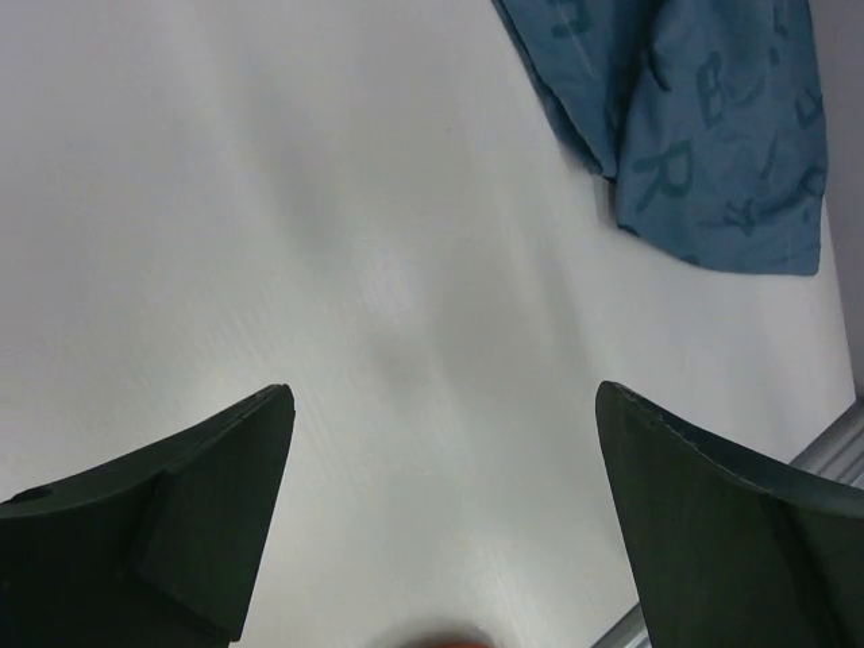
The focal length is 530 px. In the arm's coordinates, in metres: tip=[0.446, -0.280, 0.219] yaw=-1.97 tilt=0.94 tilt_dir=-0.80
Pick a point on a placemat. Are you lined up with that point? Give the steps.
Placemat: pixel (702, 120)
Going straight down, the gripper lands at: (297, 348)
Offset right in the picture: about 0.328 m
Offset up in the picture: about 0.179 m
Picture right, in the arm's axes = (cos(yaw), sin(yaw)) = (cos(-1.97), sin(-1.97)) = (-0.389, -0.921)
Picture up, in the arm's axes = (-sin(yaw), cos(yaw)) = (0.921, -0.389)
Move = offset right * picture right + offset up * picture up = 0.328 * (-0.389, -0.921) + 0.179 * (0.921, -0.389) = (0.037, -0.372) m
Target = tip + move = (0.446, -0.280) + (0.037, -0.372) = (0.483, -0.652) m
Distance to move = sqrt(0.037^2 + (-0.372)^2) = 0.374 m
Lined up (within 0.02 m)? 0.374 >= 0.02, so no
